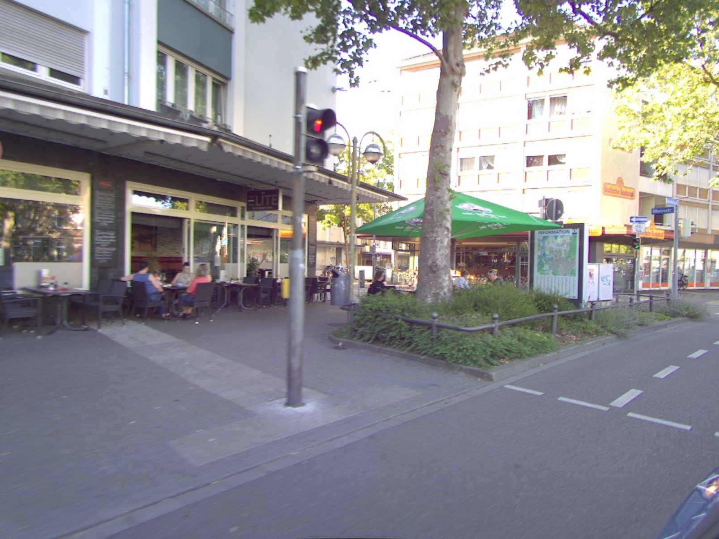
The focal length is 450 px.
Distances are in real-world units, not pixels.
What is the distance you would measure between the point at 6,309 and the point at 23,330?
76cm

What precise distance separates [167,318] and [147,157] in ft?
11.7

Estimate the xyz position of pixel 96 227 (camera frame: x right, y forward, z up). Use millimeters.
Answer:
(-5548, 9308, 846)

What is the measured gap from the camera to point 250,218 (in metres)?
13.7

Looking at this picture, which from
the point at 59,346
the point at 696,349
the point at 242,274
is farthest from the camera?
the point at 242,274

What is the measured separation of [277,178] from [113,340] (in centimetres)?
682

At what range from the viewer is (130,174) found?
9.98m

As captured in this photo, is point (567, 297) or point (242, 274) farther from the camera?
point (242, 274)

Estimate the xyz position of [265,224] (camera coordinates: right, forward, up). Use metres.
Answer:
(-3.06, 14.45, 1.41)

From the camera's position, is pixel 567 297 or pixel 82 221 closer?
pixel 82 221

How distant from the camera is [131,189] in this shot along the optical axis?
10.4m

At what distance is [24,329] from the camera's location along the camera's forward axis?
7706 mm

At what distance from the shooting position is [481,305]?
7.95 metres

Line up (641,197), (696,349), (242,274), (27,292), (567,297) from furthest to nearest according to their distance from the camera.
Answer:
(641,197), (242,274), (567,297), (27,292), (696,349)

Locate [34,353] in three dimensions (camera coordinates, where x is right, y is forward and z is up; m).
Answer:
(-4.69, 6.38, -1.16)

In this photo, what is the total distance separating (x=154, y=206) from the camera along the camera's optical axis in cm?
1061

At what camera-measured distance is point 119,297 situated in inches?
338

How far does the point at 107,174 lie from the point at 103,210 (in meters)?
0.74

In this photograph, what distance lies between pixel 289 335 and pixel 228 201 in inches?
239

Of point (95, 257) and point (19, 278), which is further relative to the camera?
point (95, 257)

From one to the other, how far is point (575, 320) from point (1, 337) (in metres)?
10.6

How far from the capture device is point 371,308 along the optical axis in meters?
7.80

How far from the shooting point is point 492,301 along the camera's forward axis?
25.8ft
